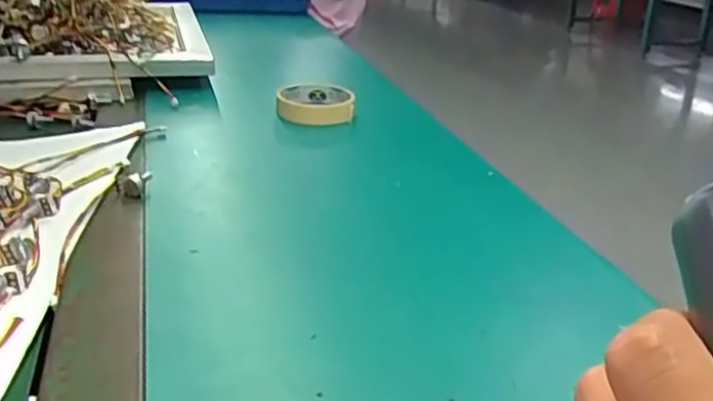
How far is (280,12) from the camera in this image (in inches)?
56.30

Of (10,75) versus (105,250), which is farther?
(10,75)

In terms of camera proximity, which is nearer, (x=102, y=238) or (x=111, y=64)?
(x=102, y=238)

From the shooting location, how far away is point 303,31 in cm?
140.7

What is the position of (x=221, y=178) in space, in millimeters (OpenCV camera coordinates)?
(-116, -19, 609)

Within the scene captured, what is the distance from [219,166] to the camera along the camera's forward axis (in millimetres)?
632

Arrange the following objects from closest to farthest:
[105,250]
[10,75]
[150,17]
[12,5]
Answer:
[105,250]
[10,75]
[12,5]
[150,17]

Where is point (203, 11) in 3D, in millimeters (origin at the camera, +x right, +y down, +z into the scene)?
(-296, -366, 1369)

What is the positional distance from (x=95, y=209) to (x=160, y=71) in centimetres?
35.4

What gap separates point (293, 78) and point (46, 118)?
539mm

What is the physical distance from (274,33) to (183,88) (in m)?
0.592

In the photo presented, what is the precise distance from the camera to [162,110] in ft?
2.544

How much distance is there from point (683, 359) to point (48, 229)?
0.491 meters

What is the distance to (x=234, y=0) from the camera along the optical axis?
1441mm

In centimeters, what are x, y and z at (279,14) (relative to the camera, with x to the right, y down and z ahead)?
(-15.6, -37.6, 142.9)

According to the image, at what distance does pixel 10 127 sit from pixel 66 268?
35.7 cm

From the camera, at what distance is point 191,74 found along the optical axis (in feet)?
2.762

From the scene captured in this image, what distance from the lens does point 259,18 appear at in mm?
1420

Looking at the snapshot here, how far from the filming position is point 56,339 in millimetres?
382

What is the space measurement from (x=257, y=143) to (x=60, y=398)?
384 mm

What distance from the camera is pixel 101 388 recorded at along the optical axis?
1.123ft

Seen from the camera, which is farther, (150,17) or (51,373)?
(150,17)

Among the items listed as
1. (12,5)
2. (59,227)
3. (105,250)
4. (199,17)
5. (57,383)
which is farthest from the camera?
(199,17)
